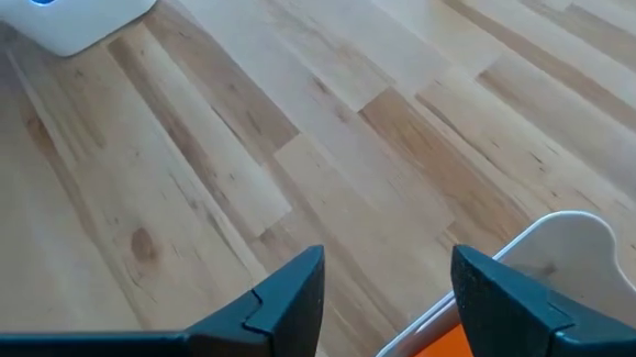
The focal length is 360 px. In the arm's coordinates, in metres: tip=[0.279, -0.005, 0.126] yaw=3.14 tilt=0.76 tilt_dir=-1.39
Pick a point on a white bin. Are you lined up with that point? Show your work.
White bin: pixel (571, 247)
Going straight down, the gripper lands at: (412, 305)
Offset right in the picture ≈ 0.087 m
Offset up in the picture ≈ 0.023 m
Picture right, in the arm's axes = (cos(yaw), sin(yaw)) = (cos(3.14), sin(3.14)) = (-1.000, 0.002)
Picture up, in the arm's axes = (-sin(yaw), cos(yaw)) = (-0.002, -1.000)
Move = offset right * picture right + offset up * picture up = 0.087 * (-1.000, 0.002) + 0.023 * (-0.002, -1.000) = (-0.087, -0.023) m
New position = tip + move = (0.279, -0.005) + (-0.087, -0.023) = (0.192, -0.028) m
Length of the move = sqrt((-0.087)^2 + (-0.023)^2) = 0.090 m
Lined up (within 0.02 m)? 0.090 >= 0.02, so no
